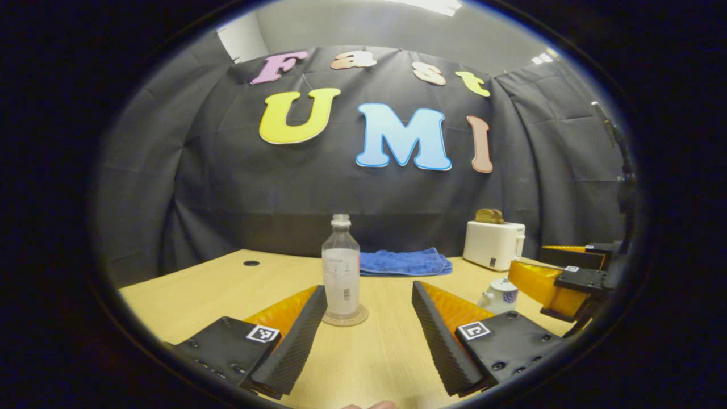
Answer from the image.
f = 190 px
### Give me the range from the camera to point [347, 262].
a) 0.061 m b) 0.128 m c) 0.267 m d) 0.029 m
c)

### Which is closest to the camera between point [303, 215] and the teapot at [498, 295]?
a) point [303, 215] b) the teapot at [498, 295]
b)

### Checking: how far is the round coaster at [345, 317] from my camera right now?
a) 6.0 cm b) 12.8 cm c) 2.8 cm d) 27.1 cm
d)

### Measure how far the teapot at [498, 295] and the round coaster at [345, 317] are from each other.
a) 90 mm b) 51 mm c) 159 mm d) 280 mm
d)

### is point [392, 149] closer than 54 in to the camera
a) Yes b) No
a)

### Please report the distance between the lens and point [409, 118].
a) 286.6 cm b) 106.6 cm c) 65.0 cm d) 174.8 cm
c)

